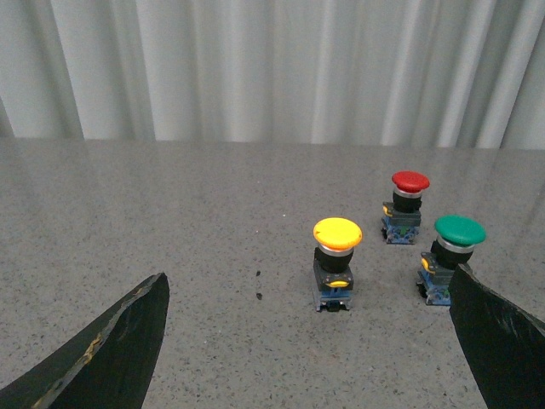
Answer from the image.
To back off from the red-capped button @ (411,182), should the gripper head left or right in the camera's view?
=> left
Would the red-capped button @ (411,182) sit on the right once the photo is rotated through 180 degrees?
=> no
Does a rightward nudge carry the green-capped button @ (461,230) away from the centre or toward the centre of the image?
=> away from the centre
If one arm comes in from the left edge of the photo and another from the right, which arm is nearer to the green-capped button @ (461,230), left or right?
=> right
